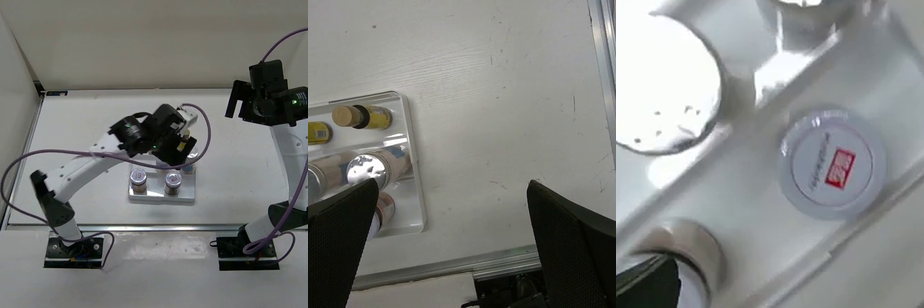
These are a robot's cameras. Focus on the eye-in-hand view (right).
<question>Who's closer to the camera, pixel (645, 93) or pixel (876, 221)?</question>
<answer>pixel (645, 93)</answer>
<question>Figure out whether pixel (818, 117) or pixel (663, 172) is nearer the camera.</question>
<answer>pixel (818, 117)</answer>
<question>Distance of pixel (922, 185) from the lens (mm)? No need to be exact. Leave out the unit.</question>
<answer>395</answer>
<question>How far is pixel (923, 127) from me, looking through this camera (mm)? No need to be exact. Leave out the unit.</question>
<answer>387</answer>
